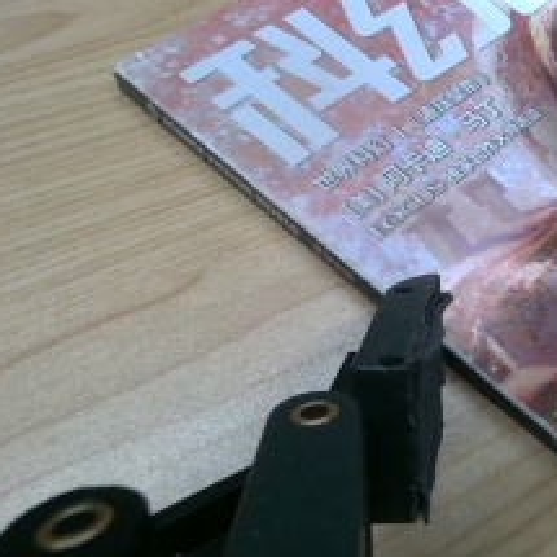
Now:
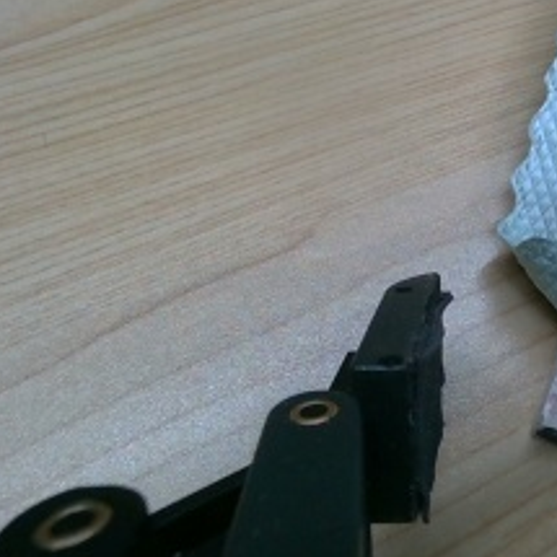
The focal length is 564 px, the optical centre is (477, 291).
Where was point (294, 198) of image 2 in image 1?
[185, 239]
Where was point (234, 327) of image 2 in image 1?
[104, 380]
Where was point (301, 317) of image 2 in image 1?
[180, 367]
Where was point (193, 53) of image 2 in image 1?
[92, 92]
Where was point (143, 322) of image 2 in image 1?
[1, 378]
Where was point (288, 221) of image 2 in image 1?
[177, 264]
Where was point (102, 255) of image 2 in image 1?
out of view
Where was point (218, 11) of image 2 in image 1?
[125, 50]
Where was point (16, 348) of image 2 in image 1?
out of view
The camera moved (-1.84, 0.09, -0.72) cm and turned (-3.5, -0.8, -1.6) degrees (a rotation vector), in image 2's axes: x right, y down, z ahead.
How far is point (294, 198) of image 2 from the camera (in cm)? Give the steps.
Match in image 1: (185, 239)
Lens distortion: small
Corrected for the turn = (185, 239) rotated by (3.5, 0.8, 1.6) degrees = (195, 196)
Shift in x = 195 - 294 = -99 px
Pixels from centre = 195 - 477 = -282 px
Depth = (focal length × move right - pixels from centre × move ahead) / shift = (564 × (-1.84) - (-282) × (-0.72)) / (-99) = (-1037.76 - 203.04) / (-99) = -1240.8 / (-99) = 12.5 cm
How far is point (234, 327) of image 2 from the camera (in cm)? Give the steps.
Match in image 1: (104, 380)
Lens distortion: small
Corrected for the turn = (104, 380) rotated by (3.5, 0.8, 1.6) degrees = (116, 334)
Shift in x = 116 - 234 = -118 px
Pixels from centre = 116 - 477 = -361 px
Depth = (focal length × move right - pixels from centre × move ahead) / shift = (564 × (-1.84) - (-361) × (-0.72)) / (-118) = (-1037.76 - 259.92) / (-118) = -1297.68 / (-118) = 11.0 cm
